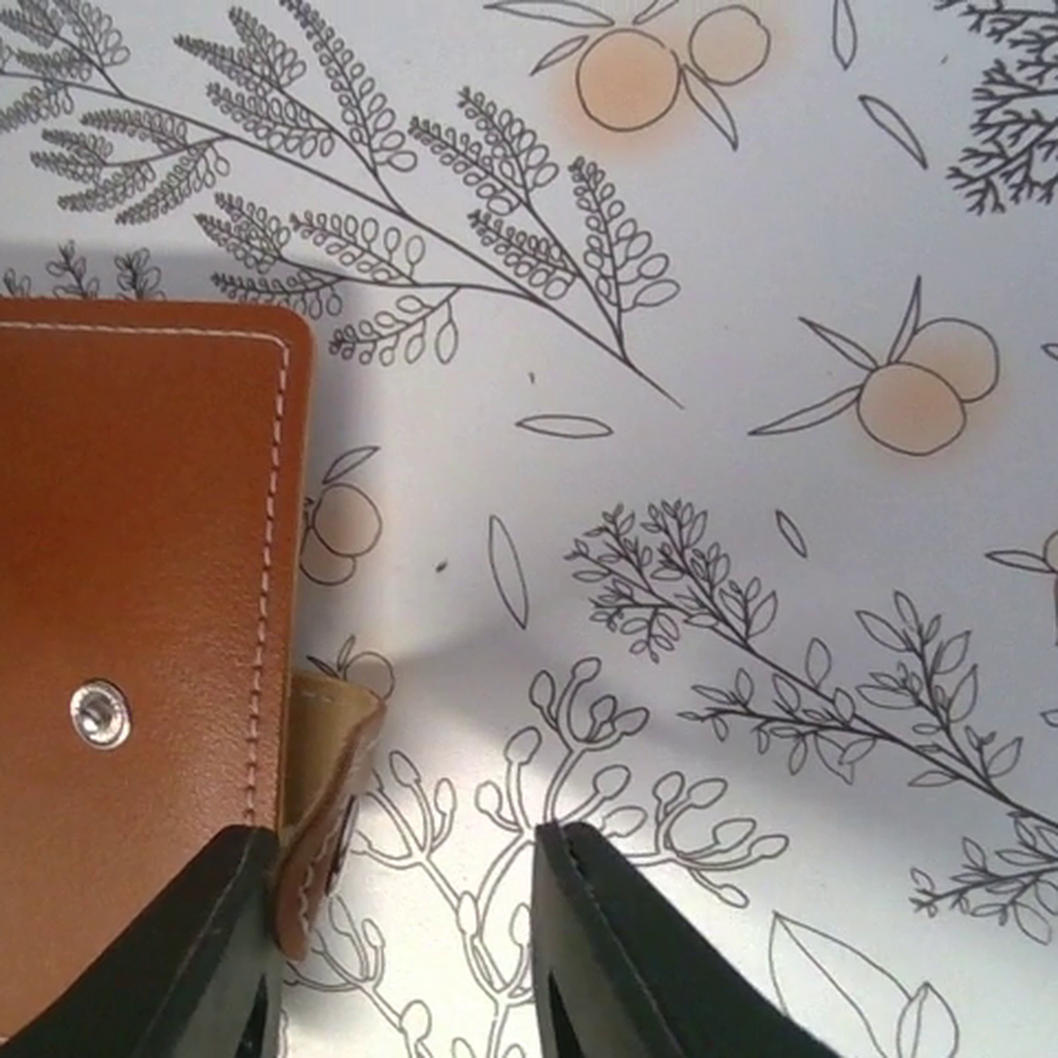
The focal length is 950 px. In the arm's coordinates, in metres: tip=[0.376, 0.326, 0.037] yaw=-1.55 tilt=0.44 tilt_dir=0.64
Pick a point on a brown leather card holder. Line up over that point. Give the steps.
Brown leather card holder: pixel (56, 710)
Where the gripper would land: (477, 787)
Error right in the image ≈ -0.052 m
Error up in the image ≈ 0.010 m
Image right, in the arm's axes = (cos(yaw), sin(yaw)) = (cos(-1.55), sin(-1.55)) = (0.021, -1.000)
Image up, in the arm's axes = (-sin(yaw), cos(yaw)) = (1.000, 0.021)
Move = error right × image right + error up × image up = -0.052 × (0.021, -1.000) + 0.010 × (1.000, 0.021) = (0.009, 0.052) m
Goal = tip + move = (0.376, 0.326) + (0.009, 0.052) = (0.385, 0.378) m
Distance to move = √(0.009² + 0.052²) = 0.053 m
Lined up before moving (within 0.02 m)? 0.053 ≥ 0.02, so no
